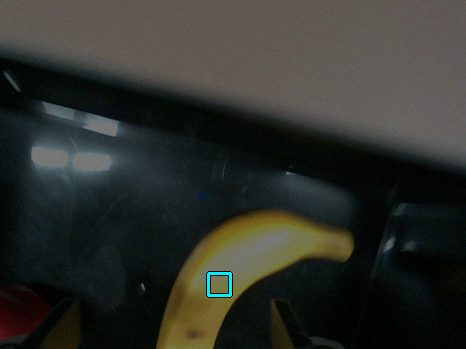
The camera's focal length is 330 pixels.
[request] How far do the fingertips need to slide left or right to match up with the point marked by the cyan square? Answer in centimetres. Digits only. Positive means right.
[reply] 2.4
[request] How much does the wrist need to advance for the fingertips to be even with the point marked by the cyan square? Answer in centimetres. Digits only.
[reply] 2.6
